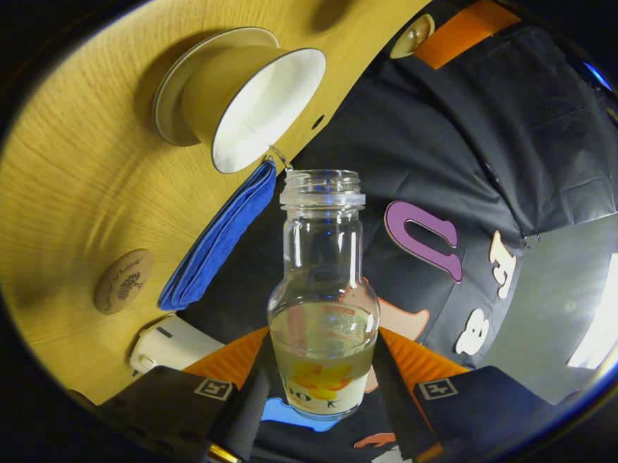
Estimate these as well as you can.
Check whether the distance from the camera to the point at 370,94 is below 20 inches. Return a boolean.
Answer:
false
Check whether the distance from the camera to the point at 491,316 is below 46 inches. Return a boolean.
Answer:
true
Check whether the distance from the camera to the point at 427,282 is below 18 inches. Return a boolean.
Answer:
false
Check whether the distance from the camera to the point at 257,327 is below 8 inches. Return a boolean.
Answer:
false
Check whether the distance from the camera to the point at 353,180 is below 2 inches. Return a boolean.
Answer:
false
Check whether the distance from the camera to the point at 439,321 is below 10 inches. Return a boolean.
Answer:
false
